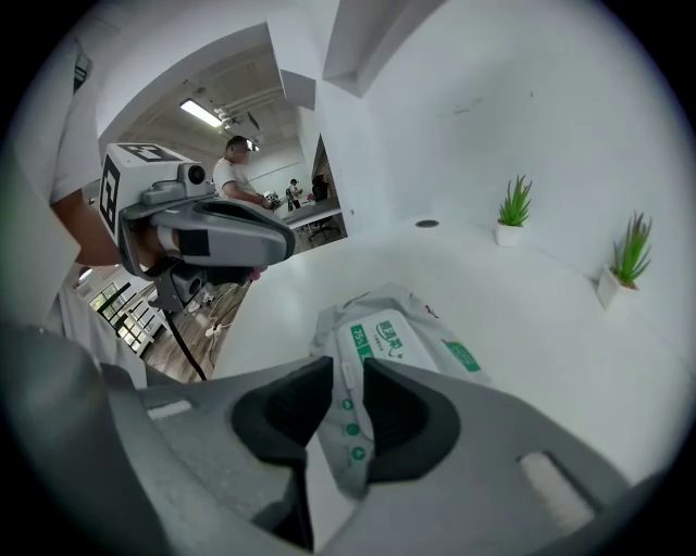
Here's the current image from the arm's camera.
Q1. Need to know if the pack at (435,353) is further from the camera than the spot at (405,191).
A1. no

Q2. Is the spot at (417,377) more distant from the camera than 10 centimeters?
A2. no

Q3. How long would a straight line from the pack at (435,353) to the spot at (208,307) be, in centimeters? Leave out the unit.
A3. 334.4

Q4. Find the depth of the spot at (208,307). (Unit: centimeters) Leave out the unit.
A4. 229.9

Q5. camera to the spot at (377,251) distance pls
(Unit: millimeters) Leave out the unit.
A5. 376

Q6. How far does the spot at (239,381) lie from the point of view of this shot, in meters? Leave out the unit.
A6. 0.055

